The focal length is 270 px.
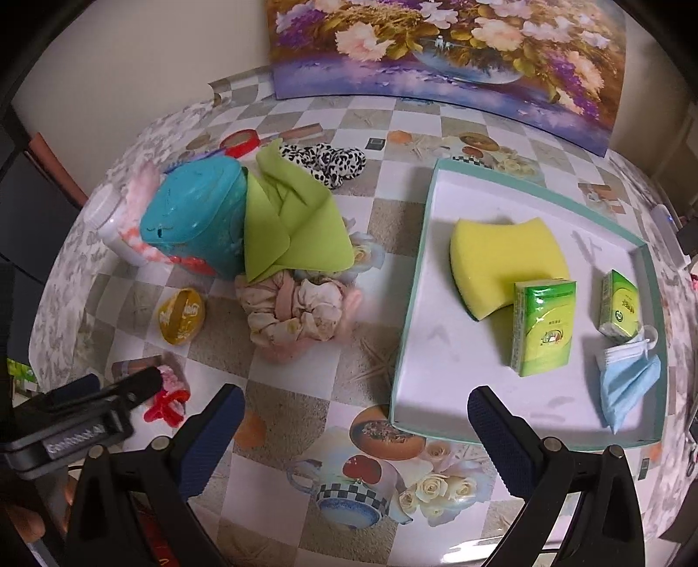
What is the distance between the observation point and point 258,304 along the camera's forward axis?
0.189m

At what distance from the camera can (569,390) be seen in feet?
0.522

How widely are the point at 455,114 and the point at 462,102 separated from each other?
0.040 m

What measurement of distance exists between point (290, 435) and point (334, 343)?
0.252ft

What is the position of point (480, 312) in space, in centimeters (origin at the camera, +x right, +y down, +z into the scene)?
(8.7, 0.4, 17.0)

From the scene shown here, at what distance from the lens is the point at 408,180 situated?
24.7 cm

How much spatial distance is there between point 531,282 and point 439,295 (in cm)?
7.2

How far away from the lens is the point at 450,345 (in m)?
0.185

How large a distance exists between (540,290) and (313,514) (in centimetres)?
21.8

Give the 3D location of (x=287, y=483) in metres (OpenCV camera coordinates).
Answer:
(-0.048, 0.128, 0.161)

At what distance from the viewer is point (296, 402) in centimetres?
18.3

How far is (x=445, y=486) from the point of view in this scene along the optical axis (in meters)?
0.151

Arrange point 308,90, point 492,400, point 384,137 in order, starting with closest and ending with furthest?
point 492,400 → point 384,137 → point 308,90

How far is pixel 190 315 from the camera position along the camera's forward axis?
0.197 m

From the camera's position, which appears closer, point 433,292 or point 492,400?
point 492,400

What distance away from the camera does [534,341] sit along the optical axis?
0.145 meters

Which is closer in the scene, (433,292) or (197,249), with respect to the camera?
(197,249)

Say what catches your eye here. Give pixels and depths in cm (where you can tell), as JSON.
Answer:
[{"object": "face mask", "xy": [628, 380]}, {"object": "sponge", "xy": [502, 257], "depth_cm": 17.1}]
